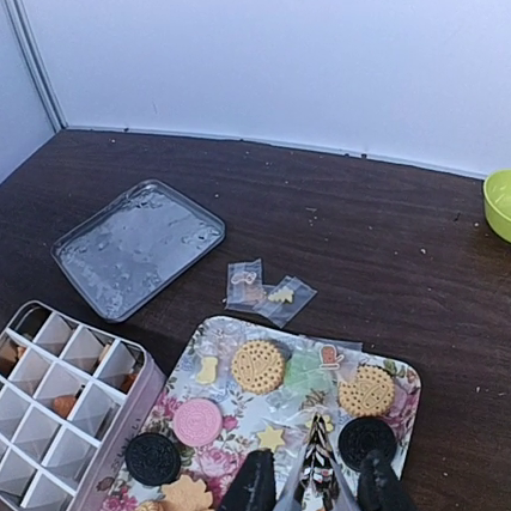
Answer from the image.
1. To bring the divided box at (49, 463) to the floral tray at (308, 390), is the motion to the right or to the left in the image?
Right.
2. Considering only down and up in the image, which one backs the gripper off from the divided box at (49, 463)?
Up.
